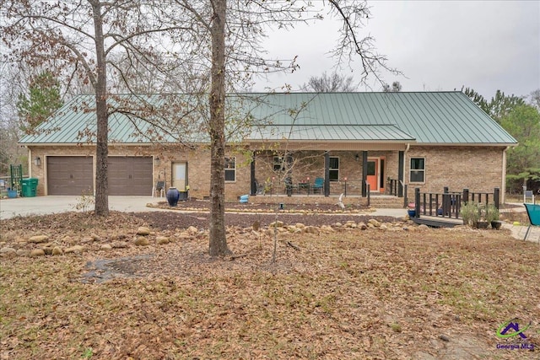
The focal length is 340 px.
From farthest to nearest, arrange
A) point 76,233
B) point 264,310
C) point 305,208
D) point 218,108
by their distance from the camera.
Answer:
point 305,208 → point 76,233 → point 218,108 → point 264,310

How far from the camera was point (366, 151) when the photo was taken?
16.6m

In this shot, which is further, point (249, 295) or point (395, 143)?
point (395, 143)

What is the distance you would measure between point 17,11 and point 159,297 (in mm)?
7305

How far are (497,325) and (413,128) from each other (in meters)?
16.6

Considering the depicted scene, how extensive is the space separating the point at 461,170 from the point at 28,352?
61.5 feet

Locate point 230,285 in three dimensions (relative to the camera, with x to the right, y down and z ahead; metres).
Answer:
(-0.49, 1.33, 4.26)

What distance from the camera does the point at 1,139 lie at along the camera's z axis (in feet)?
84.0

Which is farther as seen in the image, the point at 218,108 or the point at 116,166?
the point at 116,166

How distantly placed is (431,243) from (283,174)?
12.5 ft

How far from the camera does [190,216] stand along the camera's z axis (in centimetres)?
1109

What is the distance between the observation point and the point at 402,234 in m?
8.34

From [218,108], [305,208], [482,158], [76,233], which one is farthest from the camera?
[482,158]

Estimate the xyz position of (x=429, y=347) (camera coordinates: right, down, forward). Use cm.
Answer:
(137, 144, 291)

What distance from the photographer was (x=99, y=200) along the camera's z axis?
947 centimetres

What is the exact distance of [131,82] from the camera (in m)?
10.1

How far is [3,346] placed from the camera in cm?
299

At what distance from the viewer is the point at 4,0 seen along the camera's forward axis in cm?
698

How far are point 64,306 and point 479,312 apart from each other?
4508 mm

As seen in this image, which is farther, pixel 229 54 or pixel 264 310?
pixel 229 54

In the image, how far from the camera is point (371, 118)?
1950 centimetres

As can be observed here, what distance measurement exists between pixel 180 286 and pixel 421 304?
2859 millimetres

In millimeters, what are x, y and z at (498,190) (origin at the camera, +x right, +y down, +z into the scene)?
(6916, 332, 10234)
